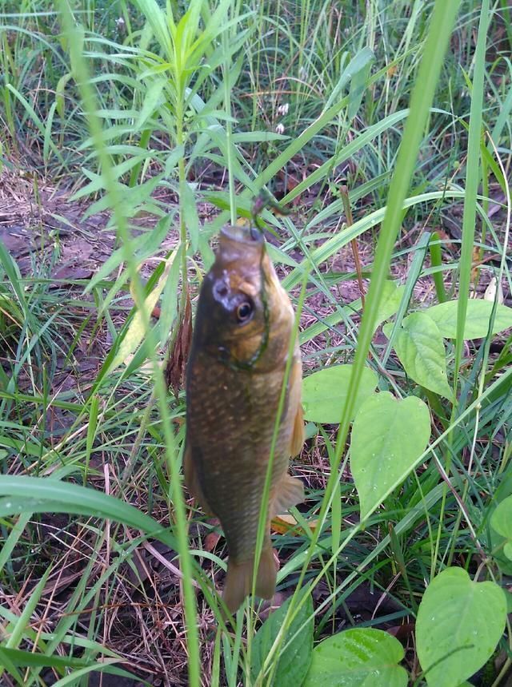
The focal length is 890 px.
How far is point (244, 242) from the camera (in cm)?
36.6
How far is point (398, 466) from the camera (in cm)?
40.3
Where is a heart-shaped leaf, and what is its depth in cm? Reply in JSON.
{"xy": [386, 446], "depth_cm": 41.1}
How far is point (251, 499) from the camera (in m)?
0.399
